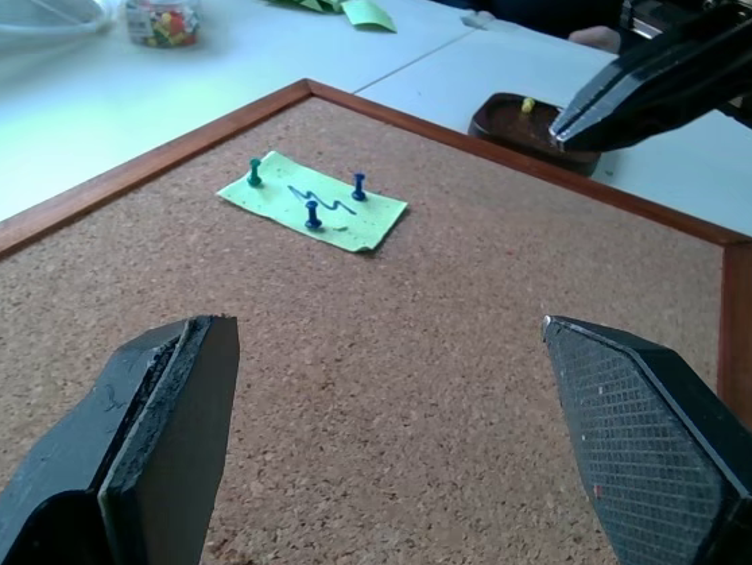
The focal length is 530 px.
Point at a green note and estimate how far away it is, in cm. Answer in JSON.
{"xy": [364, 14], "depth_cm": 54.3}
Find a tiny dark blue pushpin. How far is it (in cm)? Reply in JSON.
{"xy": [313, 223], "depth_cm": 25.1}
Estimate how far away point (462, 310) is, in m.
0.223
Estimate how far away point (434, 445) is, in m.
0.173
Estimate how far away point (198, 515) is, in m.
0.080
